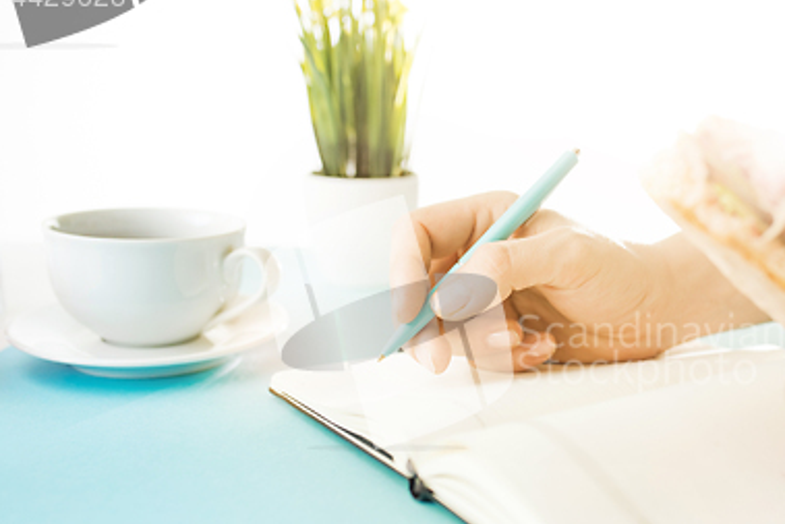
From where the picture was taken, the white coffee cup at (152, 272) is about 0.44 m away.
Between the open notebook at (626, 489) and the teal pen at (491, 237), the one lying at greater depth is the teal pen.
